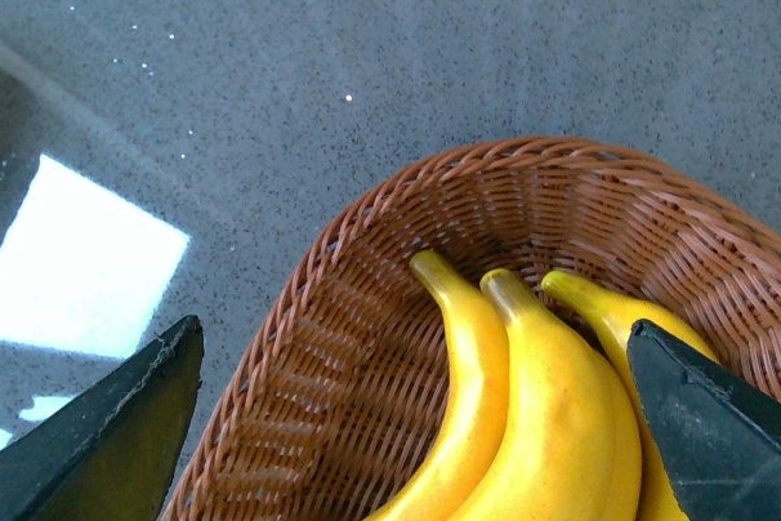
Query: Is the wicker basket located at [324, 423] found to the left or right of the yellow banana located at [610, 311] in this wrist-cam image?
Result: left
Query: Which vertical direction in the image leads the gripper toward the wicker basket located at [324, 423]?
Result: down
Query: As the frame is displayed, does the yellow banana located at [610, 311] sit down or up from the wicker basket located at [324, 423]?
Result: up
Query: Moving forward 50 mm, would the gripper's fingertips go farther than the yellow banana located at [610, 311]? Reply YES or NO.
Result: NO
